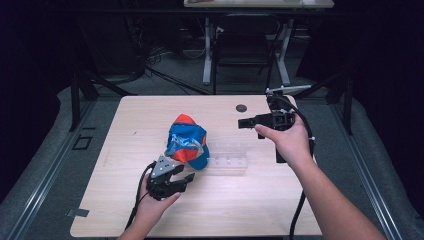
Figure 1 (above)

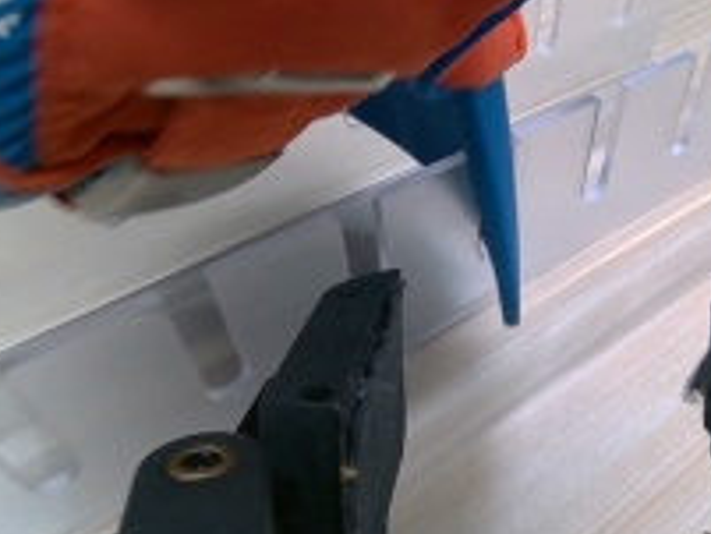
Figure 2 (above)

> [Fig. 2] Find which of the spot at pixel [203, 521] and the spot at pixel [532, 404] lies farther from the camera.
I'd go with the spot at pixel [532, 404].
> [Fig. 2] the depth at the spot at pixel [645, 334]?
22.1 cm from the camera.
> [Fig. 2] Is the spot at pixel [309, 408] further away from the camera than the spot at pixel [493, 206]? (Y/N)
N
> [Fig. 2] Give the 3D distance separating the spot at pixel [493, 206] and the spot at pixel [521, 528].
Best guess: 8.0 cm.
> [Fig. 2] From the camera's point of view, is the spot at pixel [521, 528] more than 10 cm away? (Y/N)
Y
